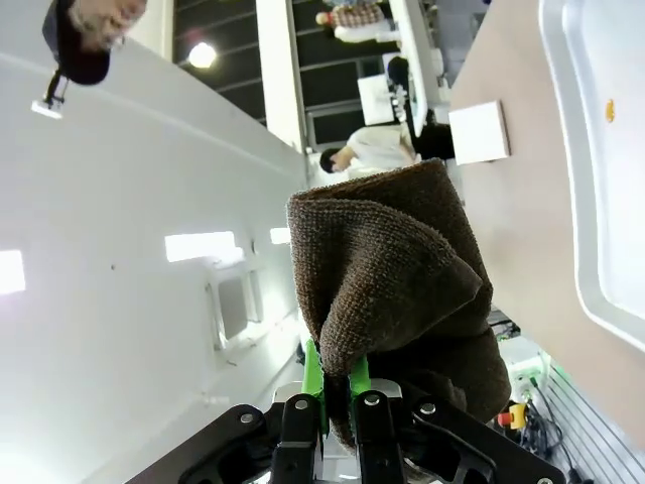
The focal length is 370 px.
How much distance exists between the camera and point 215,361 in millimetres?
2916

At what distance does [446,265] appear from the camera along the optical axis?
0.405ft

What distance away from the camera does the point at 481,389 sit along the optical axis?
0.466ft

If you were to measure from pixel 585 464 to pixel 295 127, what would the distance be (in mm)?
6659

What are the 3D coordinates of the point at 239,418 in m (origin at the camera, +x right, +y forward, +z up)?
(-0.023, 0.093, -0.047)

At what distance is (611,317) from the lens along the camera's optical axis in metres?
0.277

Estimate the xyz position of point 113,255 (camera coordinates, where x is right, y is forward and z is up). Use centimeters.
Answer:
(-126.4, 197.5, -3.3)

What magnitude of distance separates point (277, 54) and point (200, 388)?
6.202 meters

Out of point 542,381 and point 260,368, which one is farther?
point 260,368

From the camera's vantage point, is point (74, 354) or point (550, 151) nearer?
point (550, 151)

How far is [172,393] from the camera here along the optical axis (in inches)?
90.47

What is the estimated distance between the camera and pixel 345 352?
118 mm

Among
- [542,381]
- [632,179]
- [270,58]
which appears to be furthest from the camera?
[270,58]

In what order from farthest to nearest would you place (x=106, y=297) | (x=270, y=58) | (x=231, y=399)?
1. (x=270, y=58)
2. (x=231, y=399)
3. (x=106, y=297)

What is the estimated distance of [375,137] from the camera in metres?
2.596

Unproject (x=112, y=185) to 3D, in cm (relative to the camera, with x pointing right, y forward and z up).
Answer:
(-131.0, 200.8, 40.5)

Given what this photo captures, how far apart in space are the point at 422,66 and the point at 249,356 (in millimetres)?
3018

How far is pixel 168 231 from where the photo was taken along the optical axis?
256.6 centimetres

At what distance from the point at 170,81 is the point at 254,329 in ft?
8.396

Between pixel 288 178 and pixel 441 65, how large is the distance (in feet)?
9.353

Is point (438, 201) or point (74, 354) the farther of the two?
point (74, 354)

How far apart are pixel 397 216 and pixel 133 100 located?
2696 millimetres

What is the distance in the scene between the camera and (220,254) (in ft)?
10.767
